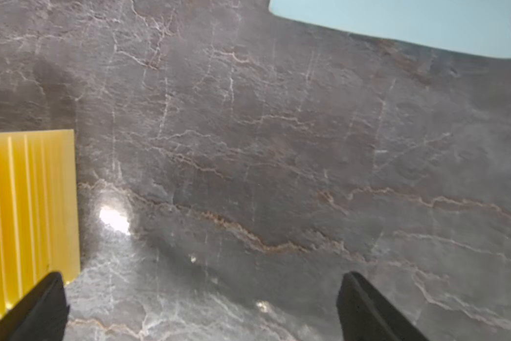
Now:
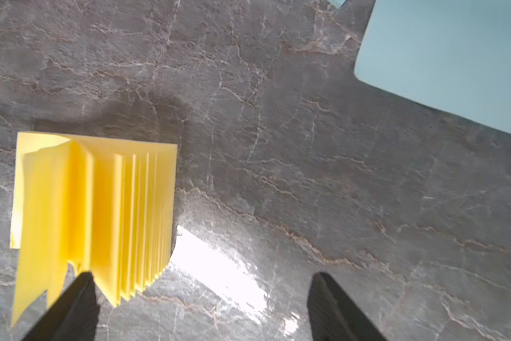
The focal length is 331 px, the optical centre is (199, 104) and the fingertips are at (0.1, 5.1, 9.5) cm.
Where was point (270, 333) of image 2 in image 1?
out of view
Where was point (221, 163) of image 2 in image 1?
[128, 144]
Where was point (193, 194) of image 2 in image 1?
[99, 188]
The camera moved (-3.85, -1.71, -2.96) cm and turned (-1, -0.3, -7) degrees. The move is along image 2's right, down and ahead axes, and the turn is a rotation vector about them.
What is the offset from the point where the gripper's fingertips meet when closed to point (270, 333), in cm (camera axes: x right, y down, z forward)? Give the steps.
Same point in image 1: out of view, so can't triangulate
Estimated depth ≈ 15.2 cm
Right of the camera ≈ 3.2 cm
Down from the camera ≈ 9.8 cm
Offset = (right, down, depth) - fingertips = (3.2, 9.8, 15.2) - (0.1, 5.1, 9.5) = (3.1, 4.7, 5.7) cm
Is that point where the fingertips would close? no
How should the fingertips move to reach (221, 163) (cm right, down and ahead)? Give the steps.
Same point in image 1: (128, 144)
Lens distortion: small
With the camera's turn undone = (128, 144) rotated by (1, 0.3, 7) degrees = (126, 129)
Disparity in x = 126 - 221 = -95 px
Pixels from centre = 126 - 199 = -73 px
Depth = (focal length · move right - pixels from centre · move ahead) / disparity = (331 · (-3.85) - (-73) · (-2.96)) / (-95) = (-1274.35 - 216.08) / (-95) = -1490.43 / (-95) = 15.7 cm
Right of the camera ≈ 1.0 cm
Down from the camera ≈ 2.6 cm
Offset = (right, down, depth) - fingertips = (1.0, 2.6, 15.7) - (0.1, 5.1, 9.5) = (0.9, -2.5, 6.2) cm
Is that point where the fingertips would close? no
